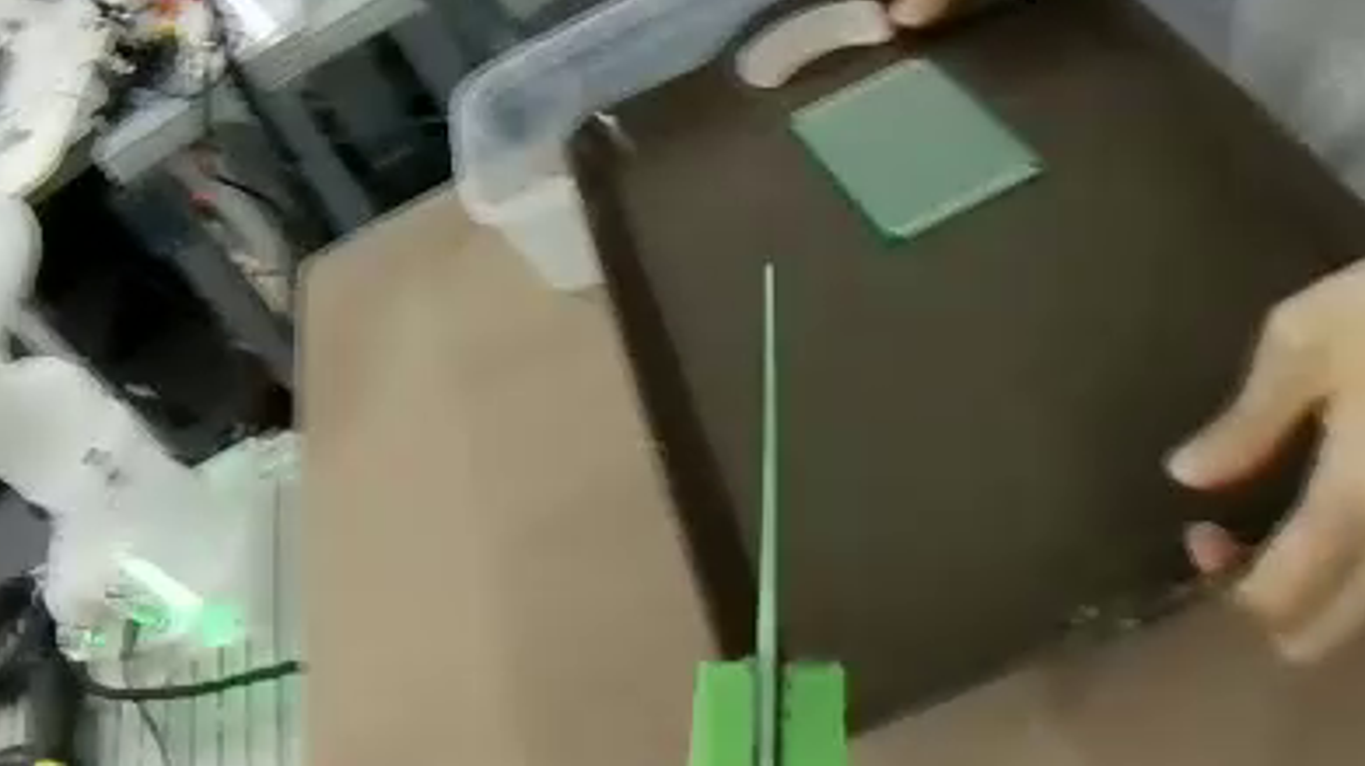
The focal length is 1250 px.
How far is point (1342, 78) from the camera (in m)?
0.498
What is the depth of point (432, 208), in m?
1.020
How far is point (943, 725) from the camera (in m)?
0.567
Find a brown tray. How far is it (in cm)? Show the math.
Pixel: (995, 376)
Opposite edges: (651, 431), (1358, 207)
Size in pixels = sqrt((1358 - 651)^2 + (431 - 207)^2) = 742 px
True size ≈ 29.4 cm
Depth = focal length * true size / size in pixels = 1250 * 29.4 / 742 = 49.5 cm
